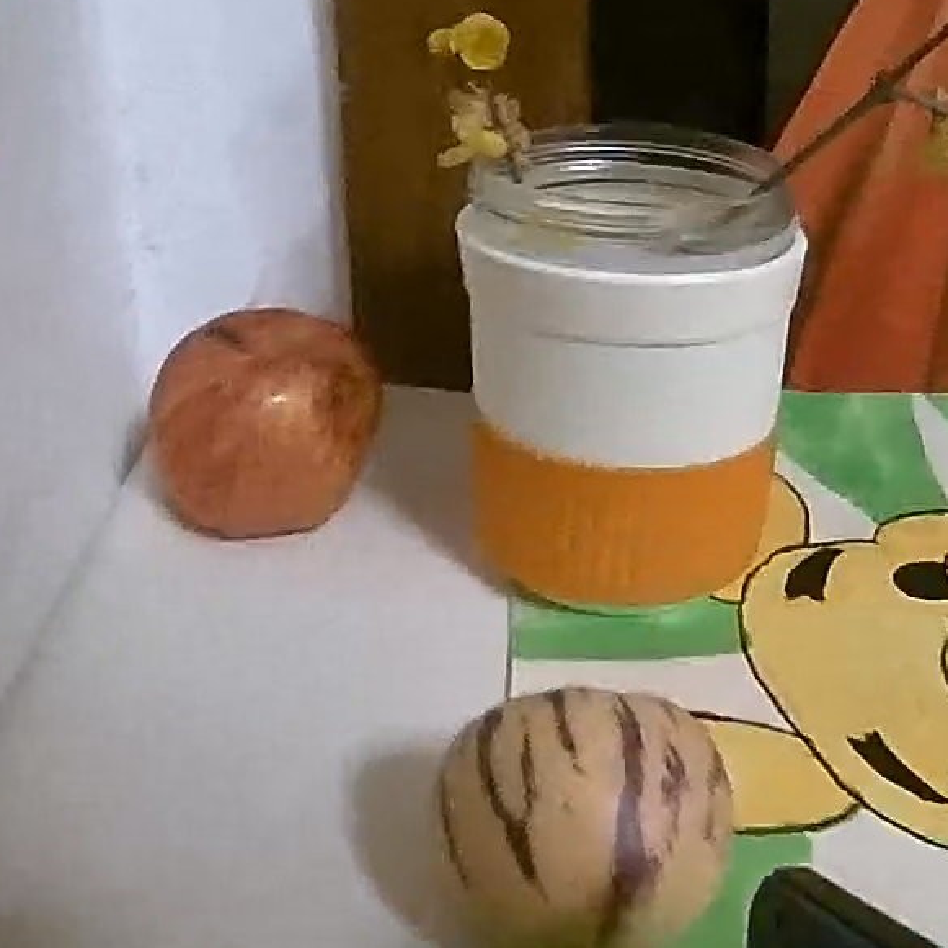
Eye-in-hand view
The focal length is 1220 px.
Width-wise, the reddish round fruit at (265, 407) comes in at 61 mm.
